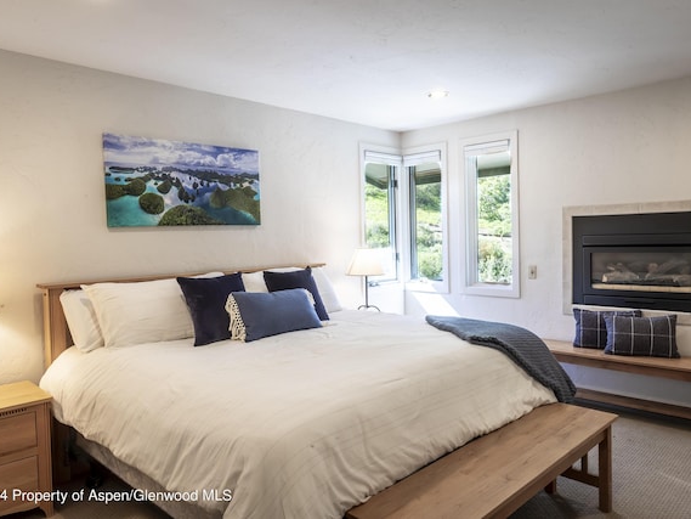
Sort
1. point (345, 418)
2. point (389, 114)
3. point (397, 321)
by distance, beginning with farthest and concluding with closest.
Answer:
1. point (389, 114)
2. point (397, 321)
3. point (345, 418)

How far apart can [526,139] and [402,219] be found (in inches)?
59.7

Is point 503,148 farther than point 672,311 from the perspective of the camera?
Yes

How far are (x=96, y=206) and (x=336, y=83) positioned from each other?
1.81 metres

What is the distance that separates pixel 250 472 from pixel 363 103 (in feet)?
10.8

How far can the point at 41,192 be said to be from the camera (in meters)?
3.12

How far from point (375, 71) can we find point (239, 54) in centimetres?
90

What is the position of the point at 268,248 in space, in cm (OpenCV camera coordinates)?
(-63, -9, 433)

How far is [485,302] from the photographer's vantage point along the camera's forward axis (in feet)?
16.0

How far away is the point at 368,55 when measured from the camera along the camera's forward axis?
3.14 meters

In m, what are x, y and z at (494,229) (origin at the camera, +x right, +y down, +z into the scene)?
(1.41, -0.29, 4.91)

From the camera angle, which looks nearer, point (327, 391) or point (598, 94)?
point (327, 391)

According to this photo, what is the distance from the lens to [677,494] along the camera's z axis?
104 inches

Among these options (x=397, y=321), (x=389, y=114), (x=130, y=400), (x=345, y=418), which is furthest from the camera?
(x=389, y=114)

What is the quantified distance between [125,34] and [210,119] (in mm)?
1155

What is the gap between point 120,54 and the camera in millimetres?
3062

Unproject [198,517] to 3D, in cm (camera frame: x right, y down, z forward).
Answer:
(-56, 99, 201)

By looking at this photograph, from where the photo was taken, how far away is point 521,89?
12.9 ft

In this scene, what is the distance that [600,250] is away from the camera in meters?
4.17

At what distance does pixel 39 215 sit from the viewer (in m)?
3.11

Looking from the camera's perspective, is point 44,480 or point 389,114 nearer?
point 44,480

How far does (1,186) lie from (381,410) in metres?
2.50

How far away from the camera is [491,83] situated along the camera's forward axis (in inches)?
148
